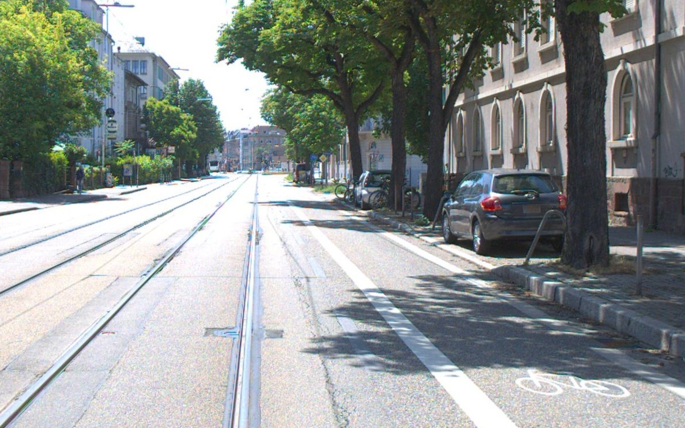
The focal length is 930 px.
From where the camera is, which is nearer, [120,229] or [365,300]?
[365,300]

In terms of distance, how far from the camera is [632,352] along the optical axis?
8.47 metres

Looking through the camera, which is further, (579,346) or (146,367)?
(579,346)

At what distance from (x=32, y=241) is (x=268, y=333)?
11739mm

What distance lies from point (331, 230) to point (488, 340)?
44.9ft

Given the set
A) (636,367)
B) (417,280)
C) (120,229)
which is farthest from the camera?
(120,229)

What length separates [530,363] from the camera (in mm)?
7708

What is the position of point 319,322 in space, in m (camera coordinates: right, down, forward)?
(-0.24, 1.03, 9.38)

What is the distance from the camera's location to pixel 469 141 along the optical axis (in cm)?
3964

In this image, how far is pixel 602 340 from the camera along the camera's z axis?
29.6 feet

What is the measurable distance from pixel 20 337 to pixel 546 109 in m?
23.7

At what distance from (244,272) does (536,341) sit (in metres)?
5.70

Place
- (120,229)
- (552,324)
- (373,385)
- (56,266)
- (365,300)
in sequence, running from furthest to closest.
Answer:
(120,229)
(56,266)
(365,300)
(552,324)
(373,385)

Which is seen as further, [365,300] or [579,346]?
[365,300]

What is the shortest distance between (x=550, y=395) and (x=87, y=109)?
4644cm

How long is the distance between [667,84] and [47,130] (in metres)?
33.6

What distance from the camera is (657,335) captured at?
922 cm

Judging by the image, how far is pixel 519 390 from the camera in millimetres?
6767

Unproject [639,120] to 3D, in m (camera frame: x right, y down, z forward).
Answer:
(7.19, -2.19, 23.11)

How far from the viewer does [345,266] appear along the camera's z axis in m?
14.3

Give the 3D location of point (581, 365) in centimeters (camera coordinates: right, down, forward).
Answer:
(193, 117, 777)

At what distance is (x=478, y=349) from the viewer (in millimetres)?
8115

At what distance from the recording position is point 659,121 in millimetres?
21143
